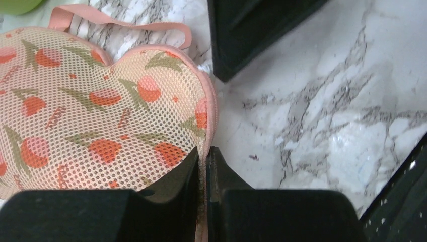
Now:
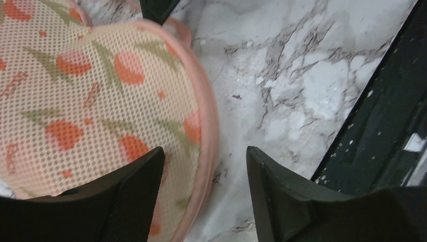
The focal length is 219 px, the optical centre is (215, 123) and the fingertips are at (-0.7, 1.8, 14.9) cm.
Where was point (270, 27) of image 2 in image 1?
[295, 80]
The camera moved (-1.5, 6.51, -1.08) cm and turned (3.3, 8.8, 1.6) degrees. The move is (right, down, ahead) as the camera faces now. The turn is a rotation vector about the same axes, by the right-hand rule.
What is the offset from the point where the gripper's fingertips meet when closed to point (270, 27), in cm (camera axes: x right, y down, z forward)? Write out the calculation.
In image 1: (295, 80)
Lens distortion: small
Corrected for the turn = (295, 80) rotated by (-3.3, -8.8, -1.6) degrees = (257, 93)
Shift in y = 93 − 27 = 66 px
Pixels from centre = 93 − 123 = -30 px
Depth = (focal length × move down − pixels from centre × move ahead) ÷ shift = (219 × 6.51 − (-30) × (-1.08)) ÷ 66 = (1425.69 − 32.4) ÷ 66 = 1393.29 ÷ 66 = 21.1 cm
Right of the camera = (x − centre x) × depth ÷ focal length = (270 − 215) × 21.1 ÷ 219 = 5.3 cm
Down from the camera = (y − centre y) × depth ÷ focal length = (27 − 123) × 21.1 ÷ 219 = -9.2 cm
From the fingertips = (right, down, depth) − fingertips = (5.3, -9.2, 21.1) − (-0.7, 1.8, 14.9) = (6.0, -11.0, 6.2) cm
Between the fingers? no
